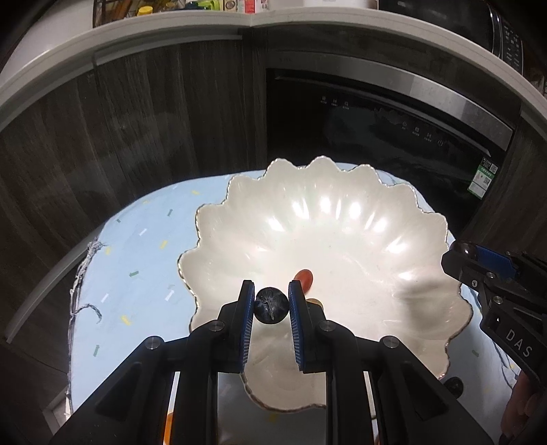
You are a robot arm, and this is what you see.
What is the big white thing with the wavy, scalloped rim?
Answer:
It is a large bowl.
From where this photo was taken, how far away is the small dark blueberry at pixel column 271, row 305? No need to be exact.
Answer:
11 cm.
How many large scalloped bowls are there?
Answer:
There is one large scalloped bowl.
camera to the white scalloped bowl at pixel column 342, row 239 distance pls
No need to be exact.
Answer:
25 cm.
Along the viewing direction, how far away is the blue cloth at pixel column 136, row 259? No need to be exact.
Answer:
24 cm.
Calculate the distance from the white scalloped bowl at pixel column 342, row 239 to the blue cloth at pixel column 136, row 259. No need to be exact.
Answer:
27 cm.
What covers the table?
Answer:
A light blue cloth with small yellow marks
